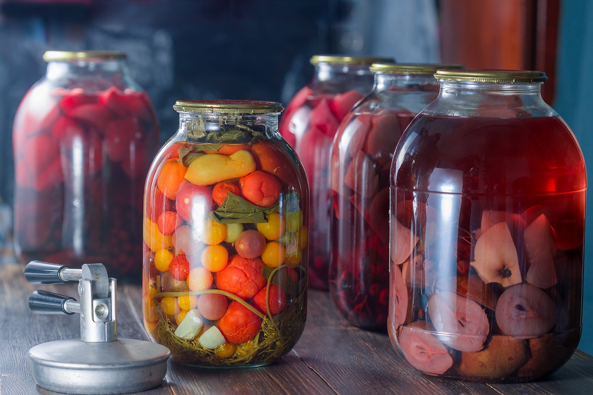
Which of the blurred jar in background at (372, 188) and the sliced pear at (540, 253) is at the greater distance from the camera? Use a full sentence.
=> Checking the blurred jar in background at (372, 188) against the sliced pear at (540, 253), the farther from the camera turns out to be the blurred jar in background.
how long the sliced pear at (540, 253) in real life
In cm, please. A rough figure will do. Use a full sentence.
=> Tip to tip, the sliced pear at (540, 253) measures about 6 centimetres.
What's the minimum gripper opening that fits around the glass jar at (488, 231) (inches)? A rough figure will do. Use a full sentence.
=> The width of the glass jar at (488, 231) is 6 inches.
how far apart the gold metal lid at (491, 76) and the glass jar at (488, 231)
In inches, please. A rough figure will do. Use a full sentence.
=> The direct distance between the gold metal lid at (491, 76) and the glass jar at (488, 231) works out to 5 inches.
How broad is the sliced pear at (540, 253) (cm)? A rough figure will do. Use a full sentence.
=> For the sliced pear at (540, 253), the width is 2 centimetres.
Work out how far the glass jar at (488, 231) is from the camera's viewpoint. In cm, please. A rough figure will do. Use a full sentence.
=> The range from the camera to the glass jar at (488, 231) is 88 centimetres.
